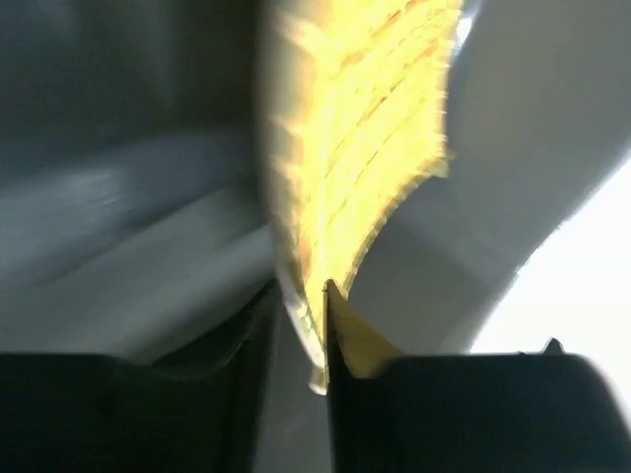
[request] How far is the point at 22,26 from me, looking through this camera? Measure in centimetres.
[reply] about 9.4 centimetres
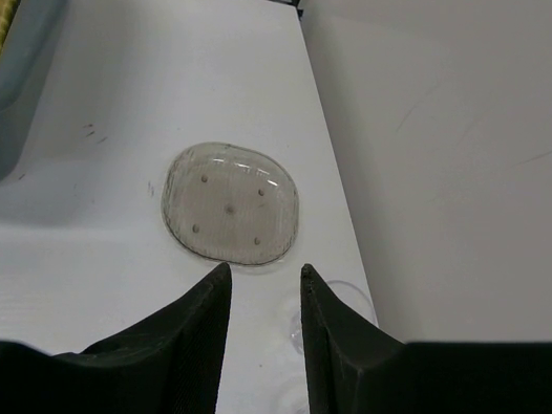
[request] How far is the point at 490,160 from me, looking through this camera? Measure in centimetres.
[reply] about 34.5 centimetres
